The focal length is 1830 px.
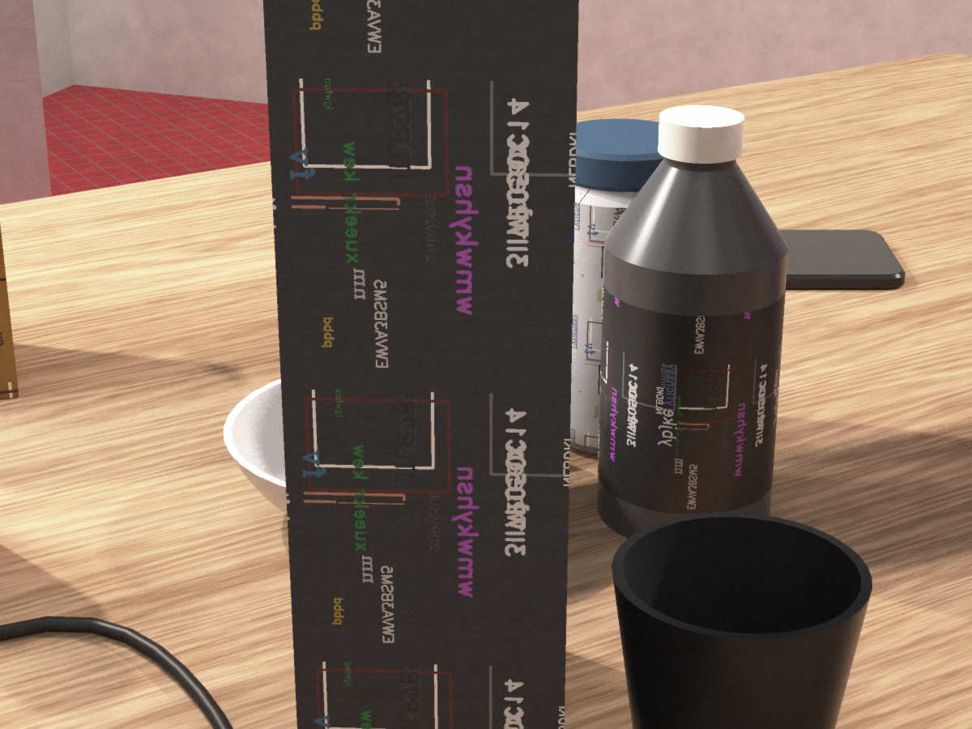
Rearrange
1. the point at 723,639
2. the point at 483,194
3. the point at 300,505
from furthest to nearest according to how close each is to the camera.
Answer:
the point at 723,639 > the point at 300,505 > the point at 483,194

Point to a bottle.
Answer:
(690, 334)

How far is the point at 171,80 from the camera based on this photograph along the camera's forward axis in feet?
16.180

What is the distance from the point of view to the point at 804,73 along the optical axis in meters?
4.317

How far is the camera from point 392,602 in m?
0.386

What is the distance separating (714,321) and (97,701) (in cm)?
24.5

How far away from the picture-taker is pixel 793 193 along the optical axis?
1.084m

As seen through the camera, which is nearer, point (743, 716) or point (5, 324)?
point (743, 716)

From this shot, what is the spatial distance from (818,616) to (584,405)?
224mm

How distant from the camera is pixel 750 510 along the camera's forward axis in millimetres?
680

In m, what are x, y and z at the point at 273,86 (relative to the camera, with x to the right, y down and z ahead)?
(-0.040, -0.052, 0.344)

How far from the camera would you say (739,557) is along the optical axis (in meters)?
0.542

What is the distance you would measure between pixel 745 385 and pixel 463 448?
0.988 ft

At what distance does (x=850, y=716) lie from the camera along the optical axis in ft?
1.892

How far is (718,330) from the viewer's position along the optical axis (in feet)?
2.111

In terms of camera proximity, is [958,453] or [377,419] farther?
[958,453]

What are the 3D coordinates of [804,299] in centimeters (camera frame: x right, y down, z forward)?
(16.1, -3.3, 92.0)
